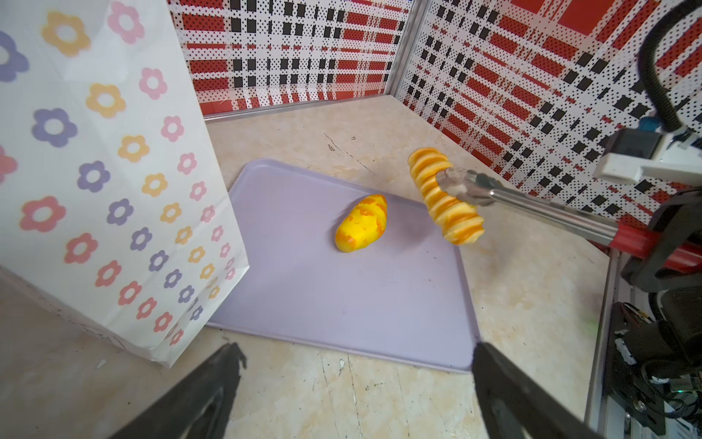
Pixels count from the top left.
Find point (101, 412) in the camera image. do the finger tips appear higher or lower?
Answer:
Higher.
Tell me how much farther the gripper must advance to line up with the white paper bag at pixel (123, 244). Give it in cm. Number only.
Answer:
5.7
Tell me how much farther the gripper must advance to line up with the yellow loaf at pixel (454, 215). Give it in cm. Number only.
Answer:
21.7
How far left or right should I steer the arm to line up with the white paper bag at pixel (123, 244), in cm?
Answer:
left 13.0
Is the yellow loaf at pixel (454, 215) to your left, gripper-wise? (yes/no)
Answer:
No.
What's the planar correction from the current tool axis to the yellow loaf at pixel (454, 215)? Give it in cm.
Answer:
right 12.8, down 5.1
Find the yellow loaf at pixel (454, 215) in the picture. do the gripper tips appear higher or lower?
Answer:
Lower.
